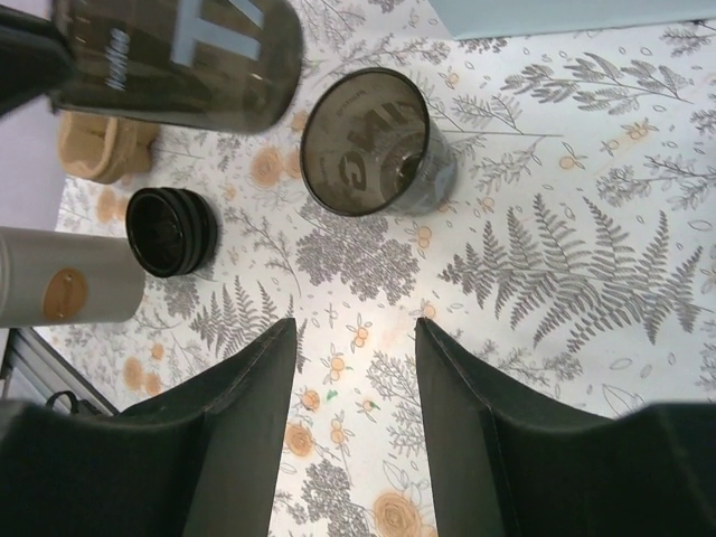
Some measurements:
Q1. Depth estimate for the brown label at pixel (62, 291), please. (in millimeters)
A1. Around 442 millimeters

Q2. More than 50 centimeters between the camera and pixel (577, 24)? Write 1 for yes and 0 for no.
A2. 0

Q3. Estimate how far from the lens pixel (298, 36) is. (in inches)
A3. Around 7.8 inches

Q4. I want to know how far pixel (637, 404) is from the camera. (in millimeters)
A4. Around 262 millimeters

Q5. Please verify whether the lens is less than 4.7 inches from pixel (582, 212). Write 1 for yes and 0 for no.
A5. 0

